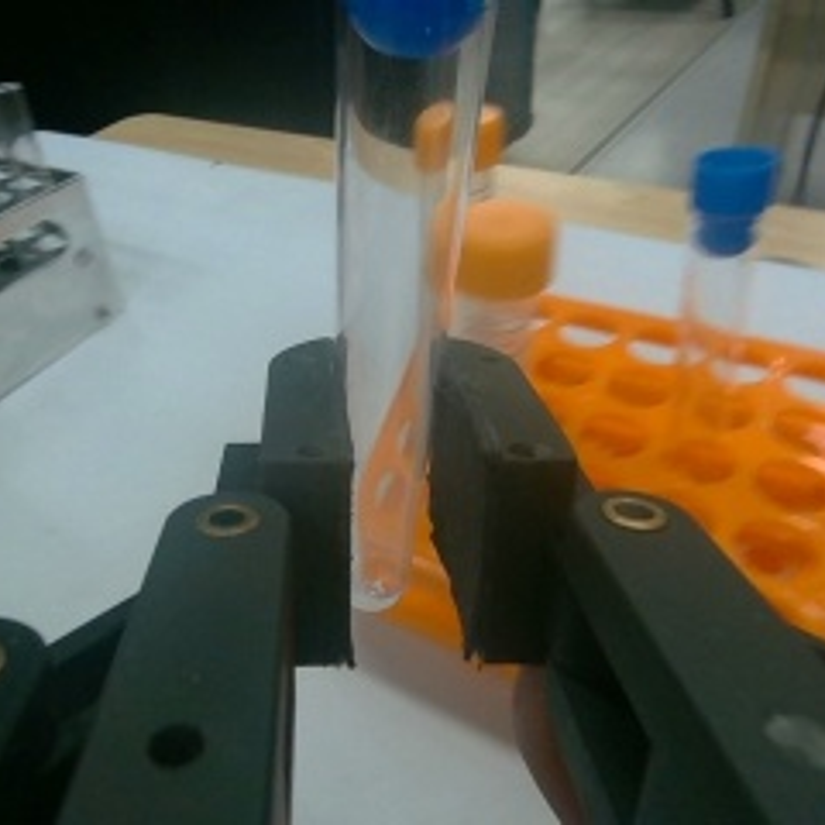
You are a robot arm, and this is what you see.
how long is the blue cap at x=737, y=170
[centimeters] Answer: About 2.1 centimetres, I think.
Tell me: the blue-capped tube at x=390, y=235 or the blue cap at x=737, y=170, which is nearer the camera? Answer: The blue-capped tube is closer to the camera.
